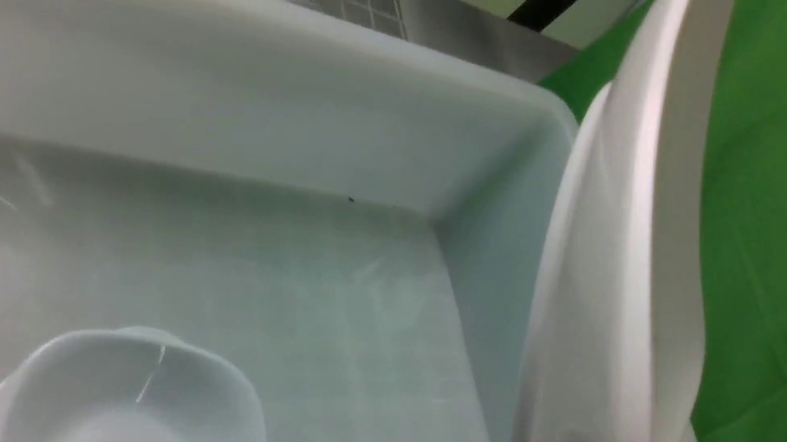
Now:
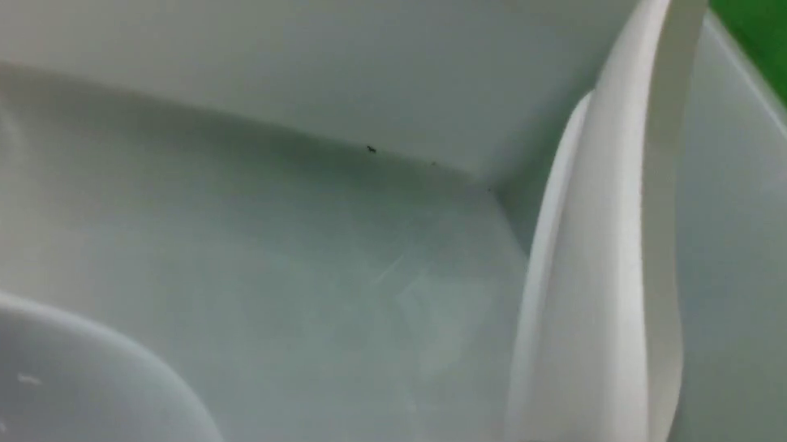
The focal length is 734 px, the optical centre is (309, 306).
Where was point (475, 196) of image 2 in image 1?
[421, 227]
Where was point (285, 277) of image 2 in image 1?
[291, 290]
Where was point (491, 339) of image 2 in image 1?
[418, 328]
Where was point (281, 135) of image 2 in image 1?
[293, 192]
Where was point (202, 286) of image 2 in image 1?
[243, 297]
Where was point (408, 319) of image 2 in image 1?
[365, 316]
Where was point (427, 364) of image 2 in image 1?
[374, 344]
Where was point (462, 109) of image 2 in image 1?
[413, 174]
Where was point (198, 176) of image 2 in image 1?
[241, 225]
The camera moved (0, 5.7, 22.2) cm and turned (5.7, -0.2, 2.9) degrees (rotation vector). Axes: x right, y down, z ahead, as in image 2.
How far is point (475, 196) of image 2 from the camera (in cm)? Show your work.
Match in image 1: (421, 227)
Lens distortion: small
Without the rotation = (421, 227) rotated by (-5.7, 0.2, -2.9) degrees = (421, 295)
Shift in y = 295 - 196 = 99 px
Pixels from centre = 295 - 306 = -11 px
Depth = (focal length * move down - pixels from centre * move ahead) / shift = (734 * 5.7 - (-11) * 22.2) / 99 = (4183.8 - (-244.2)) / 99 = 4428 / 99 = 44.7 cm
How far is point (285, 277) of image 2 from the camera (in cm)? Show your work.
Match in image 1: (291, 290)
Lens distortion: small
Without the rotation = (291, 290) rotated by (-5.7, 0.2, -2.9) degrees = (295, 364)
Shift in y = 364 - 277 = 87 px
Pixels from centre = 364 - 306 = 58 px
Depth = (focal length * move down - pixels from centre * move ahead) / shift = (734 * 5.7 - 58 * 22.2) / 87 = (4183.8 - 1287.6) / 87 = 2896.2 / 87 = 33.3 cm
